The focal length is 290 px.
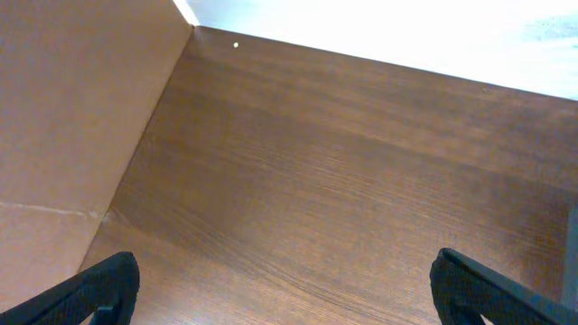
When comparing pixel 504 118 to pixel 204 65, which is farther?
pixel 204 65

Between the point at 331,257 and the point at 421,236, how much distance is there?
13.9cm

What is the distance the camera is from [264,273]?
18.29 inches

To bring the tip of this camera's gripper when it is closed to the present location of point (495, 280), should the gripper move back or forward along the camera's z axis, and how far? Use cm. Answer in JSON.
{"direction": "back", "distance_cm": 2.5}

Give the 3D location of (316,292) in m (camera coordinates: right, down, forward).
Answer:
(0.040, 0.197, 0.444)

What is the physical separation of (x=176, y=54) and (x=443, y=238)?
0.598 m

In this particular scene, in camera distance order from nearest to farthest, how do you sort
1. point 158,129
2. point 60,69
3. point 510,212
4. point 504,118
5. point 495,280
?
point 495,280 → point 60,69 → point 510,212 → point 504,118 → point 158,129

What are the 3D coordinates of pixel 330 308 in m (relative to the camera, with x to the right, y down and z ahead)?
(0.059, 0.216, 0.435)

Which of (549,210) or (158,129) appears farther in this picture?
(158,129)

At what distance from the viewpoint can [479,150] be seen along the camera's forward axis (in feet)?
1.516

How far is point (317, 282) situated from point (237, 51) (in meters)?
0.456

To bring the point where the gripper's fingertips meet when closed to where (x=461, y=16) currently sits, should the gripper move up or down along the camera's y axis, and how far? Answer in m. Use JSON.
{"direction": "up", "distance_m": 0.229}

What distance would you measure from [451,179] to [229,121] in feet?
1.283

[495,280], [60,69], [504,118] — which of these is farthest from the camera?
[504,118]

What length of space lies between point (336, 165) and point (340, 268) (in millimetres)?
164

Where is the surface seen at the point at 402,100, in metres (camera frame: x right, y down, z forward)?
(0.193, -0.108, 0.506)

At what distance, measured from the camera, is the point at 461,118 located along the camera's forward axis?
1.575ft

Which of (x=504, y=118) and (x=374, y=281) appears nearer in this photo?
(x=374, y=281)

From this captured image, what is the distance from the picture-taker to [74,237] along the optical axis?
49.5 cm

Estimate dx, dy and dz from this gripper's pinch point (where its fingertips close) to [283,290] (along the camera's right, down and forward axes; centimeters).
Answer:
(-1.0, 16.3, 35.8)

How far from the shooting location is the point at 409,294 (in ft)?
1.386

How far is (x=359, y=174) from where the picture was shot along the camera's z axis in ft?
1.584

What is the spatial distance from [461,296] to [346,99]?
474 millimetres

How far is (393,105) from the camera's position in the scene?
0.506 metres

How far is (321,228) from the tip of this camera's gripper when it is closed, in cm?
38.4

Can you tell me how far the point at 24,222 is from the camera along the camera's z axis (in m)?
0.408

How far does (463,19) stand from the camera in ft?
1.269
